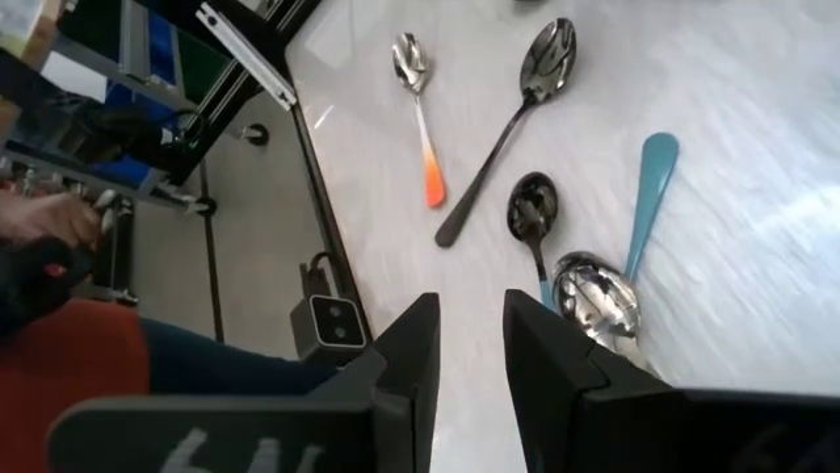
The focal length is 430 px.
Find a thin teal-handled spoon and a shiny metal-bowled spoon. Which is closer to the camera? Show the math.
Thin teal-handled spoon: at (660, 150), depth ≈ 23.9 cm
Shiny metal-bowled spoon: at (410, 58), depth ≈ 38.2 cm
Compare the depths: 23.9 < 38.2
Closer to the camera: thin teal-handled spoon
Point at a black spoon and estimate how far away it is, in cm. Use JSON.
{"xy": [532, 204], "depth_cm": 27.2}
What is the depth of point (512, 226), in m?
0.278
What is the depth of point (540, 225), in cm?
26.5
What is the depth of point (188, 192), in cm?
260.4
